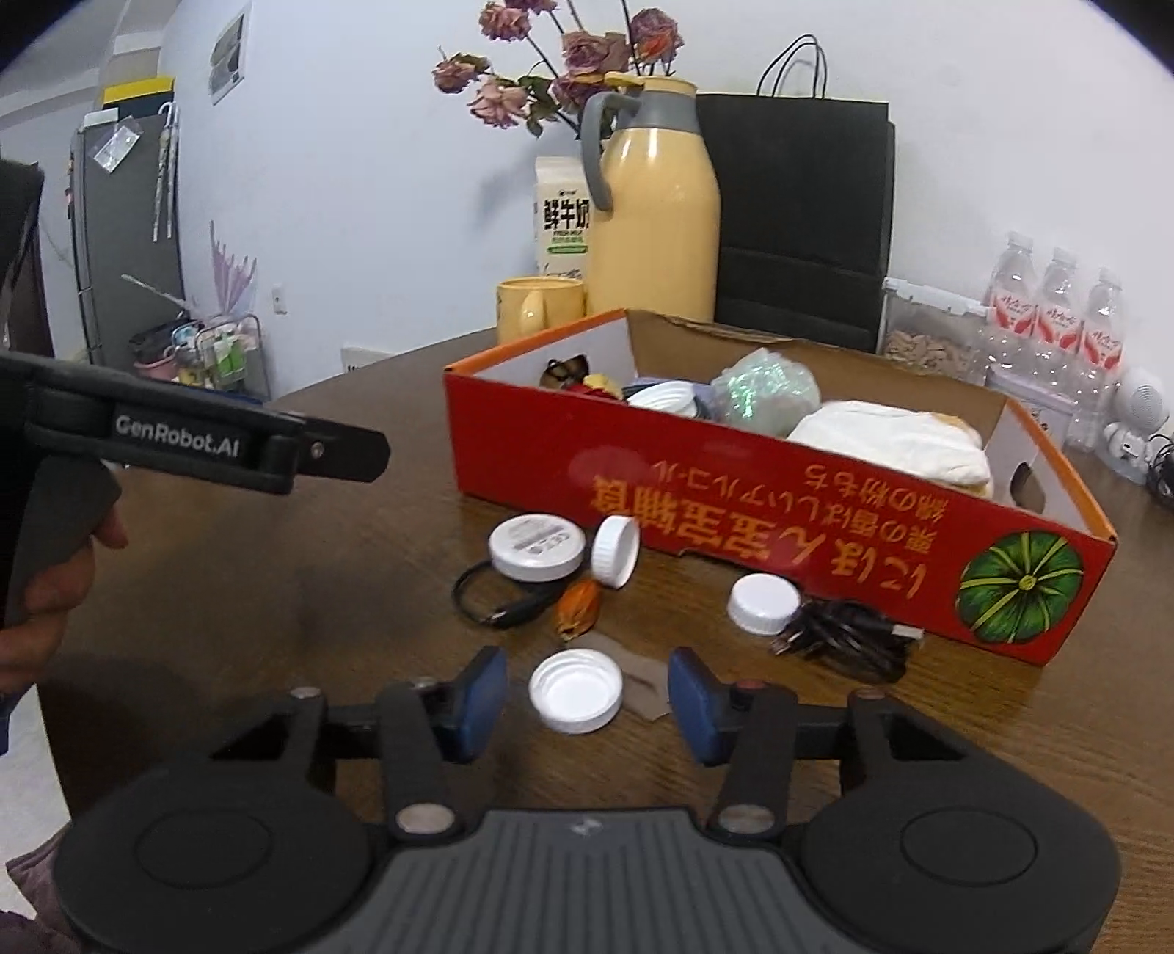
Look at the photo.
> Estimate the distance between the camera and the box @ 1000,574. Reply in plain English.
The camera sees the box @ 1000,574 at a depth of 17.4 cm.
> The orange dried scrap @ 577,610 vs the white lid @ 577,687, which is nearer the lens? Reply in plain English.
In the depth comparison of the orange dried scrap @ 577,610 and the white lid @ 577,687, the closer one is the white lid.
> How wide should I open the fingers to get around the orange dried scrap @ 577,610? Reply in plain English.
Measured across, the orange dried scrap @ 577,610 comes to 1.7 cm.
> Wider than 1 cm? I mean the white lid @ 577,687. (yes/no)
Yes
